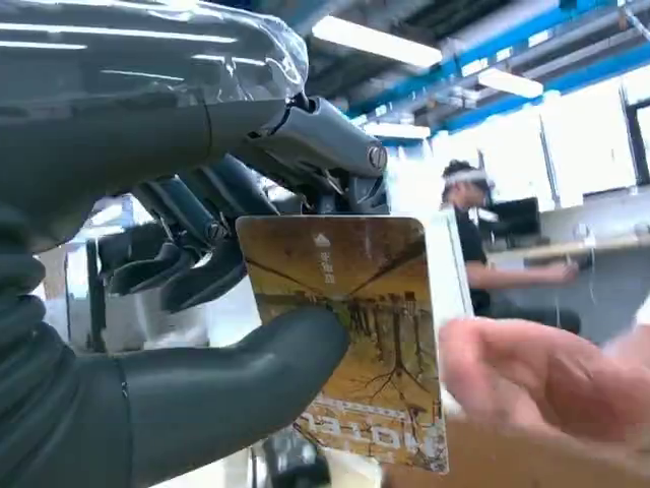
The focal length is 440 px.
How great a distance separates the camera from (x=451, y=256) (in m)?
0.462

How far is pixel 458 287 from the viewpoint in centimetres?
46.2

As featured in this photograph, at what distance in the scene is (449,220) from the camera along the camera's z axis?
0.465 m

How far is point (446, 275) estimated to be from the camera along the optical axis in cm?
45.6

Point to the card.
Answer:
[356, 336]
